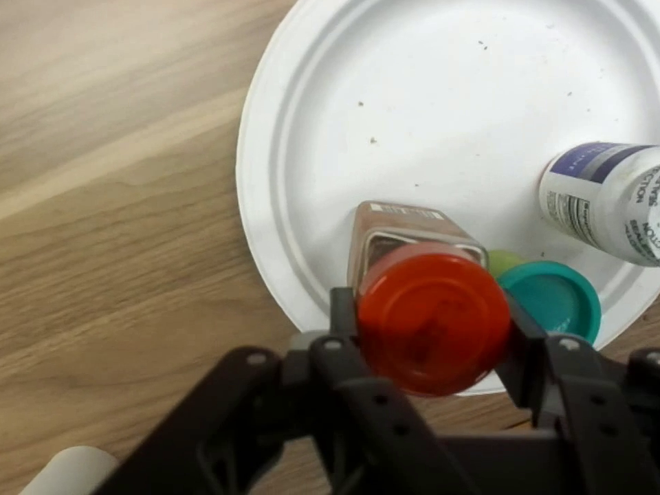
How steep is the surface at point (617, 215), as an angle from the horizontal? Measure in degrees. 84 deg
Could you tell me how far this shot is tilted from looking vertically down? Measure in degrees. 15 deg
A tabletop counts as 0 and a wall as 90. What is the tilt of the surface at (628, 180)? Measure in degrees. 83 deg
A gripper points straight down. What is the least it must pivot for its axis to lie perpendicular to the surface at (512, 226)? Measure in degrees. 1 deg
